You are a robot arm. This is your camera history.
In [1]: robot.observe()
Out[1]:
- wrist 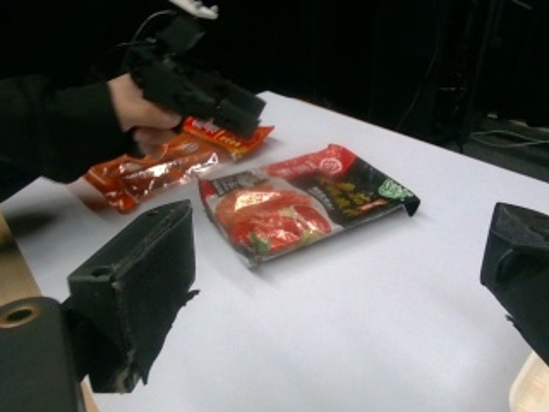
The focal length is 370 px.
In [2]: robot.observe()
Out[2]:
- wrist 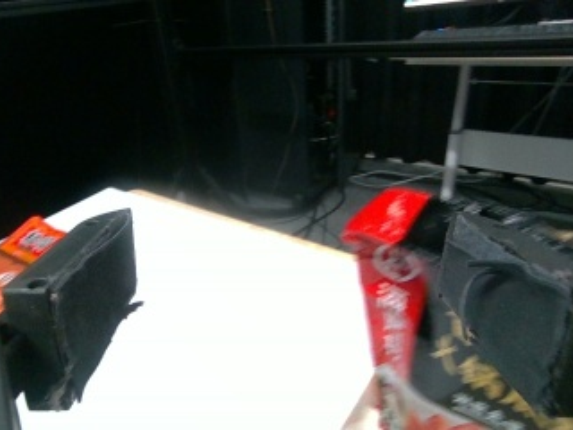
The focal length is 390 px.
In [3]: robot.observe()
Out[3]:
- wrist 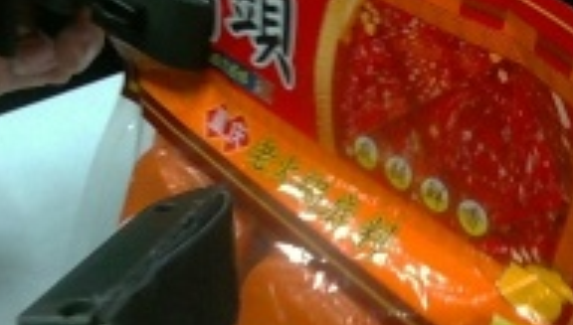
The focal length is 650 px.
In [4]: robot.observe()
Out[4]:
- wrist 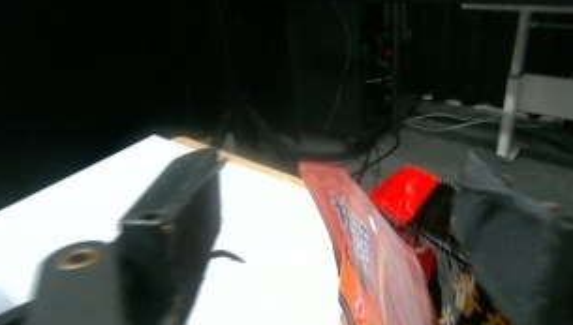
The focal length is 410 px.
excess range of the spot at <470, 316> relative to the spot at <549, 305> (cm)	14.7
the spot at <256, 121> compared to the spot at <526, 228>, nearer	spot at <526, 228>
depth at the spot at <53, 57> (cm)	121.5
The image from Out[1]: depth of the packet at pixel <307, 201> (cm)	38.2
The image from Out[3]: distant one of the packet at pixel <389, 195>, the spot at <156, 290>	packet at pixel <389, 195>
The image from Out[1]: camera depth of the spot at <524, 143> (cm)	180.0
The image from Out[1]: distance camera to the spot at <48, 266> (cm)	38.0
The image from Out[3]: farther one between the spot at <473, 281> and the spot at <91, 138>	spot at <91, 138>
